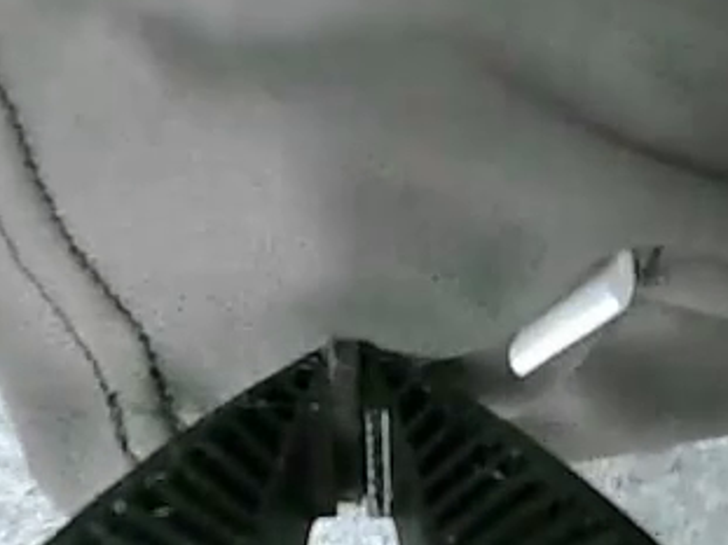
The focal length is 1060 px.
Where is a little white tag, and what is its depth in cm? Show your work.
Location: (572, 319)
Edge pixels: (510, 371), (640, 267)
Span in the image = sqrt((640 - 510)^2 + (371 - 267)^2) = 166 px
Actual span ≈ 2.2 cm
Distance = focal length * actual span / span in the image = 1060 * 2.2 / 166 = 14.0 cm
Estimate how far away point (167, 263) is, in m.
0.14
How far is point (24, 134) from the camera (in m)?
0.14
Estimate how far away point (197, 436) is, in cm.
11.1
